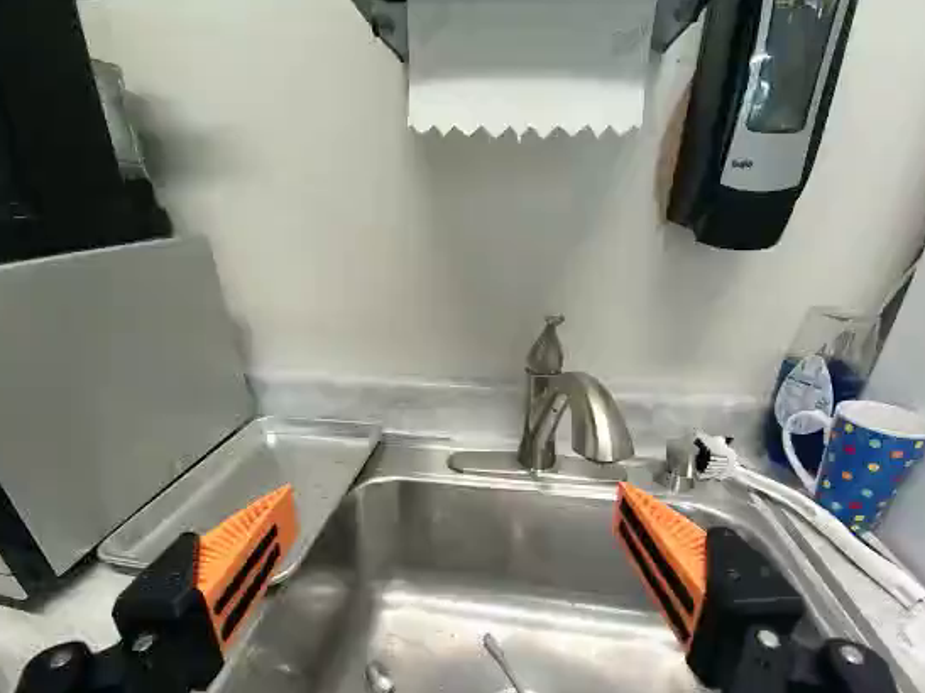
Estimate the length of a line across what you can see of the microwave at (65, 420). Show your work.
True size ≈ 29.8 cm
Edges: (40, 259), (87, 553)
Size in the image = √((87 - 40)² + (553 - 259)²) = 298 px
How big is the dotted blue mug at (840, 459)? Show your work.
True size ≈ 13.0 cm
Edges: (815, 498), (877, 403)
Size in the image = √((877 - 815)² + (498 - 403)²) = 113 px
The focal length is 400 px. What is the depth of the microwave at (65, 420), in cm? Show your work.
Depth = focal length · true size / size in the image = 400 · 29.8 / 298 = 40.0 cm
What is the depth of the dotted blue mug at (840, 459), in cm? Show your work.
Depth = focal length · true size / size in the image = 400 · 13.0 / 113 = 46.0 cm
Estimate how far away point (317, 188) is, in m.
0.57
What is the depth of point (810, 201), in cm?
48.9
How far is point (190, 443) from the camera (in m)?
0.56
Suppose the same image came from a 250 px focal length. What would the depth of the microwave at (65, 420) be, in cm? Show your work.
Depth = focal length · true size / size in the image = 250 · 29.8 / 298 = 25.0 cm
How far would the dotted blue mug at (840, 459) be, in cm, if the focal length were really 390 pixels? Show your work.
Depth = focal length · true size / size in the image = 390 · 13.0 / 113 = 44.9 cm
